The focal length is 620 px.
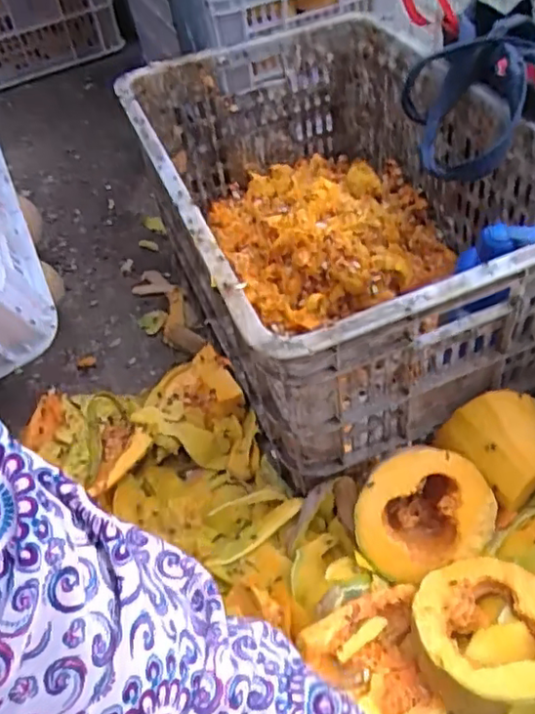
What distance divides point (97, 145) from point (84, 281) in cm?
43.4

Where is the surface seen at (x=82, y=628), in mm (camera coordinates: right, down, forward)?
(-52, 77, 178)

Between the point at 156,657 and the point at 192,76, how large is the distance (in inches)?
32.40

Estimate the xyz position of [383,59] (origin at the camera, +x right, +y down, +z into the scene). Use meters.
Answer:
(0.163, -0.418, 0.873)

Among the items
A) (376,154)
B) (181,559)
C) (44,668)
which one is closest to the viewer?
(44,668)

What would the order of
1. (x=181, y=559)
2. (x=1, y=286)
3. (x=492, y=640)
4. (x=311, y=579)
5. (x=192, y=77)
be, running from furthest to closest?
1. (x=192, y=77)
2. (x=1, y=286)
3. (x=311, y=579)
4. (x=492, y=640)
5. (x=181, y=559)

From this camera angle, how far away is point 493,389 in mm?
609

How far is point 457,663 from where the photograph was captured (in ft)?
1.50

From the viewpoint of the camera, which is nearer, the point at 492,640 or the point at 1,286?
the point at 492,640

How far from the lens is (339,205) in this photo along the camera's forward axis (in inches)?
29.10

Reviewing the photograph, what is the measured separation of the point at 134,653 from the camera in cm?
18.8

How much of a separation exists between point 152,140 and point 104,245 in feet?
1.31

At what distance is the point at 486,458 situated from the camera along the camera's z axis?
0.58m

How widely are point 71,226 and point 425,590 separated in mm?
855

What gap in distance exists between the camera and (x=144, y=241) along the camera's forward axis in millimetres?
1039

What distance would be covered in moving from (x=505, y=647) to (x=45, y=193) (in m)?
1.05

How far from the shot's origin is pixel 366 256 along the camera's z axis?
742 millimetres

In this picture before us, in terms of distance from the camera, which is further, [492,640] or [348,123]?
[348,123]

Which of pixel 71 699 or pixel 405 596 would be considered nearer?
pixel 71 699

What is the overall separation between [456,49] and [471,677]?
615 millimetres

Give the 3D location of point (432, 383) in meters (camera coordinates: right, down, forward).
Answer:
(0.152, 0.024, 0.571)

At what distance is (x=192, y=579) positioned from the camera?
249 millimetres

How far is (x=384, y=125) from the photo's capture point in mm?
924
